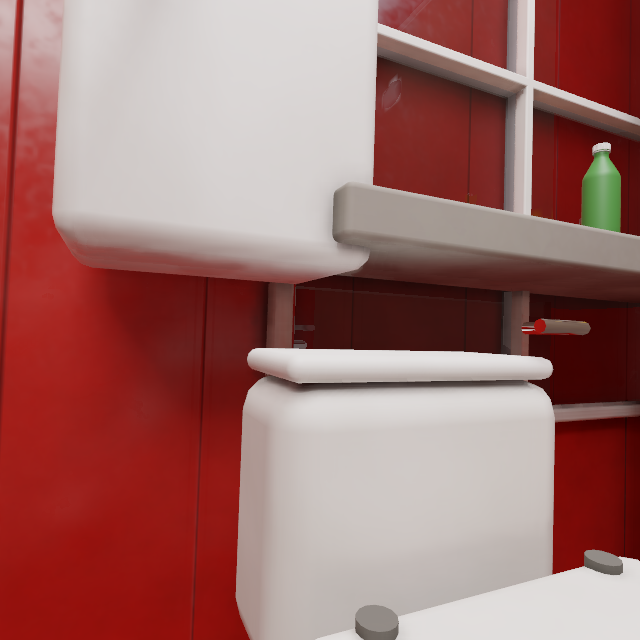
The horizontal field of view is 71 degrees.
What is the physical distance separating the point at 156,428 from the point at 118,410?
0.07 meters

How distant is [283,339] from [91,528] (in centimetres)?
43.7

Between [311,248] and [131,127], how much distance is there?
0.775 feet

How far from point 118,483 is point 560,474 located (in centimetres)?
106.5

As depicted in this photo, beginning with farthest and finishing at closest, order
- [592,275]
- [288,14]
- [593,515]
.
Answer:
[593,515]
[592,275]
[288,14]

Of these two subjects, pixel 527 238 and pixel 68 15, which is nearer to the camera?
pixel 68 15

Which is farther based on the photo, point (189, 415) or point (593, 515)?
point (593, 515)

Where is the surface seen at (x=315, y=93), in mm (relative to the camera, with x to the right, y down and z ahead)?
(-6, -283, 562)

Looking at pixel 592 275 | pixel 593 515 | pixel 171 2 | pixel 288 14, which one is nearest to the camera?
pixel 171 2

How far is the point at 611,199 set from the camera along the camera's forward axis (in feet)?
2.91

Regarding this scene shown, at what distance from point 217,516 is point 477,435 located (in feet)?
1.83

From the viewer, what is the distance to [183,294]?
0.79 metres

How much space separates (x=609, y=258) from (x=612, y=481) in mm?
845

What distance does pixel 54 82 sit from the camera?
2.349ft

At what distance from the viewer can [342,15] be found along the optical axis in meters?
0.58

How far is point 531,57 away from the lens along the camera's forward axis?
106.7 cm

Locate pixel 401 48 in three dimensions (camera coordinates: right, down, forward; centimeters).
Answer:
(17.0, -56.6, 93.6)

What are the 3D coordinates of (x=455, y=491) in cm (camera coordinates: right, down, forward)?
(12.9, 16.4, 42.9)

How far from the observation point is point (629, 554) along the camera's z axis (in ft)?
4.23

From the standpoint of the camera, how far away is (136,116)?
18.75 inches

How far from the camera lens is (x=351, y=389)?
407 mm

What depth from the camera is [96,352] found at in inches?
28.93
